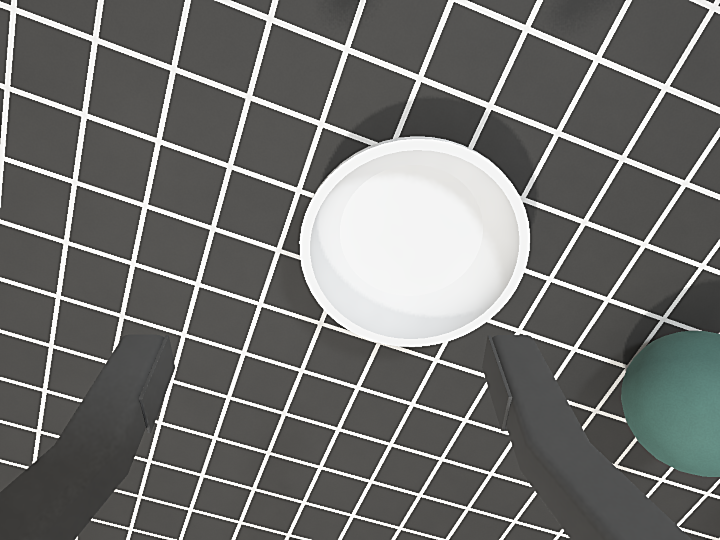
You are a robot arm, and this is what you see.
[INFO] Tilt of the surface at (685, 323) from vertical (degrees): 90 deg
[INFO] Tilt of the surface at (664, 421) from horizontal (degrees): 52 deg
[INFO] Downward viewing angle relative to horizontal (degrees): 62 deg
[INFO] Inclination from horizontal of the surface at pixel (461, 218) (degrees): 0 deg
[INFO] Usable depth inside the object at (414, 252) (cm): 1.9 cm
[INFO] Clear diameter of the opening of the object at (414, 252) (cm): 8.9 cm
